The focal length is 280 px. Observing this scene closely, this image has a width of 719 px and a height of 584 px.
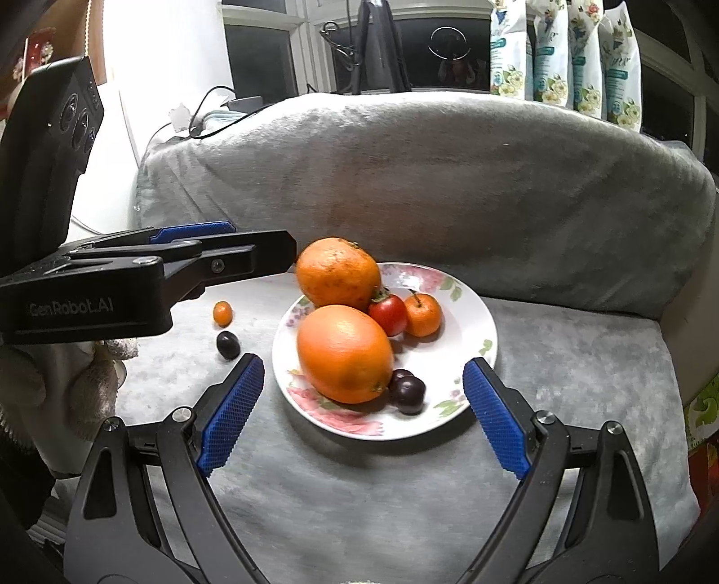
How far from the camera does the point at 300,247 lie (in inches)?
12.58

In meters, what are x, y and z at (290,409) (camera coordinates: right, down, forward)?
(-0.057, 0.100, 0.201)

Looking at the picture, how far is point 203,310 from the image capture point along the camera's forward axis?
310 mm

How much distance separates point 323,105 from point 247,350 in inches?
9.79

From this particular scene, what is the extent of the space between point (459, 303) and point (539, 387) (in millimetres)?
105

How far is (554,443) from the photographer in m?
0.055

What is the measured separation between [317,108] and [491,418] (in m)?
0.269

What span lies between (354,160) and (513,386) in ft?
0.765

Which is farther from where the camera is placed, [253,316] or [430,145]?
[253,316]

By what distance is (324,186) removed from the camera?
25.1 cm

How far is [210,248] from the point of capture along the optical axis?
91mm

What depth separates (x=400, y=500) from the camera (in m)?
0.136

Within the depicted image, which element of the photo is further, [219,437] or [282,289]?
[282,289]

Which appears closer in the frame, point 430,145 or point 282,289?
point 430,145

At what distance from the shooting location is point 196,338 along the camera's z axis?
0.274 metres

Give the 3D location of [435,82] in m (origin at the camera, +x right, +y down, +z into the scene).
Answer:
(0.423, -1.151, 1.235)

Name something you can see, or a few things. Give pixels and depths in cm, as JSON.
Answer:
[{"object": "dark plum", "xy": [228, 345], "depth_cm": 24.1}, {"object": "red tomato", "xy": [389, 313], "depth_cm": 21.1}, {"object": "small orange fruit", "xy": [223, 313], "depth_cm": 28.1}, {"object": "flowered white plate", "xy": [477, 342], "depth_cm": 20.2}, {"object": "small mandarin", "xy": [423, 315], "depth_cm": 22.3}]

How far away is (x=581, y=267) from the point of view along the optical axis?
0.677 ft
